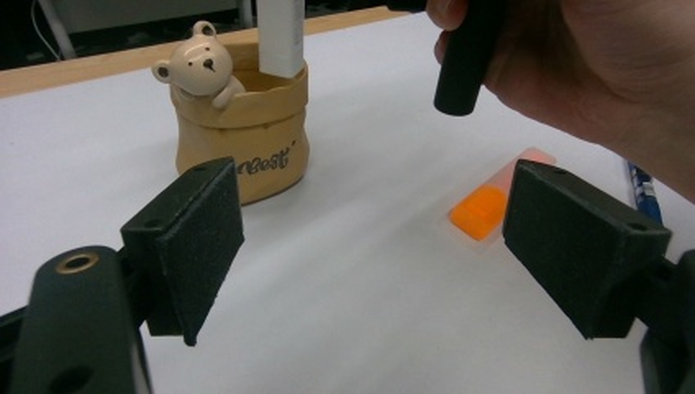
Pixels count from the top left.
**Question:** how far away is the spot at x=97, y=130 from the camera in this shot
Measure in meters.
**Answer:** It's about 0.272 m away.

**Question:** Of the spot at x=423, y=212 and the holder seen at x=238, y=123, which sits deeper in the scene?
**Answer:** Farther: the spot at x=423, y=212

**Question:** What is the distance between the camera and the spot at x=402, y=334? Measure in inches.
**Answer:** 7.0 in, roughly.

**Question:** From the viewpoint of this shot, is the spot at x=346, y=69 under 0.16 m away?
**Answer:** No.

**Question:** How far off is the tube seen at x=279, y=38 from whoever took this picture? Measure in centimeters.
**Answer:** Roughly 17.8 cm.

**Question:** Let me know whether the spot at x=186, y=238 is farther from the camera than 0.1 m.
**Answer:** No.

